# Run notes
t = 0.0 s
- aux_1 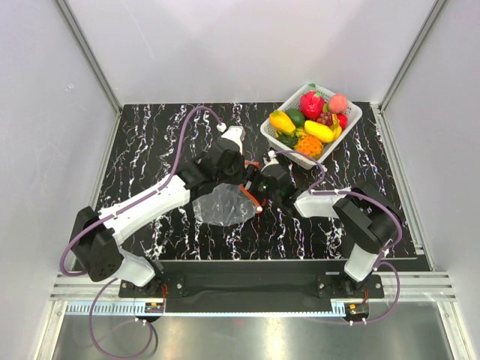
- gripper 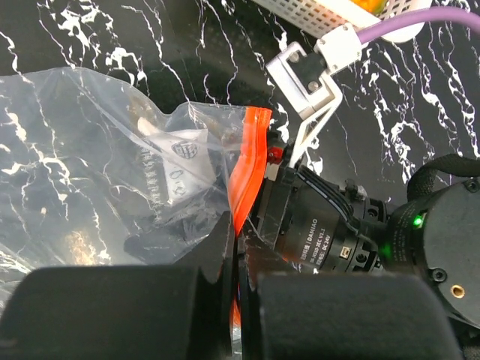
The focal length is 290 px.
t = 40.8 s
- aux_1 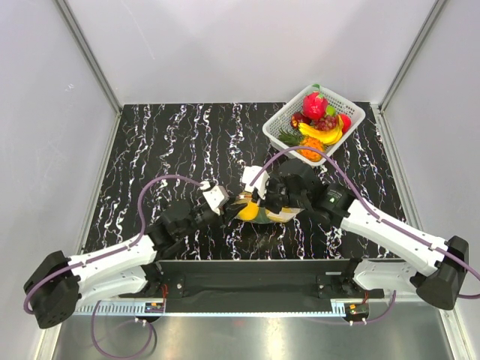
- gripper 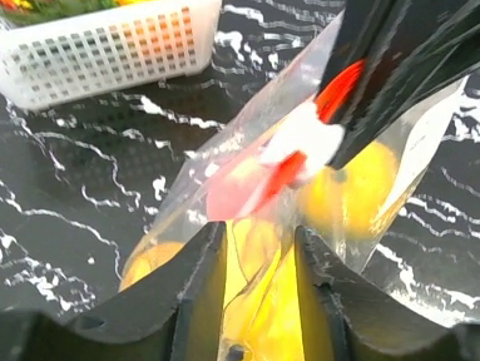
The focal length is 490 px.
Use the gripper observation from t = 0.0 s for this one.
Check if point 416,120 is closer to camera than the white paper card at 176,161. no
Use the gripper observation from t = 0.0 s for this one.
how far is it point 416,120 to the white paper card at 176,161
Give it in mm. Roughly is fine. 345 mm
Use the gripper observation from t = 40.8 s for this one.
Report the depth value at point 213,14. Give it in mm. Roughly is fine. About 433 mm from the camera.
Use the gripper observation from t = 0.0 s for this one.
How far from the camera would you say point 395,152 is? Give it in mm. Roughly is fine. 404 mm.
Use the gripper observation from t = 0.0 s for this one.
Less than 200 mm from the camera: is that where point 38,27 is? no
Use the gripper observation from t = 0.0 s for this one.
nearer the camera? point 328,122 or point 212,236 Point 212,236, by the look of it.
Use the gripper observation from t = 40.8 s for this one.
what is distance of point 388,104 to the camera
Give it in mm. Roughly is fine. 127 mm from the camera.
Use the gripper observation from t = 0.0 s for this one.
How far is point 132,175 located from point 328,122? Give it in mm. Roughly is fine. Approximately 245 mm.
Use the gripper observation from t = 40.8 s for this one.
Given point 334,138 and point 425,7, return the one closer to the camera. That would be point 425,7.
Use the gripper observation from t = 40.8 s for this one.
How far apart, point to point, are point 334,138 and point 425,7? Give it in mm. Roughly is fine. Looks like 42 mm.
